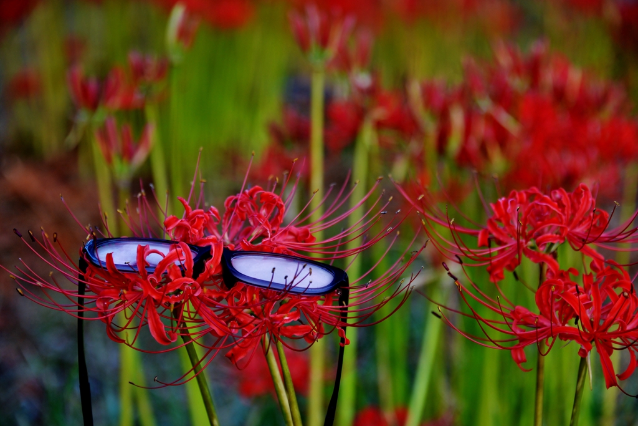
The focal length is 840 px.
The camera's distance to the point at (237, 329) comes out to 0.433 meters.
Taking depth into account, the eyeglass lens at pixel (282, 271) and the eyeglasses at pixel (230, 262) are 0.026 meters apart.
In camera coordinates, the eyeglasses at pixel (230, 262) have a depth of 0.422 meters.
The camera's distance to the eyeglass lens at pixel (282, 271) comes out to 0.423 meters.
The depth of the point at (546, 206) is 0.494 meters.
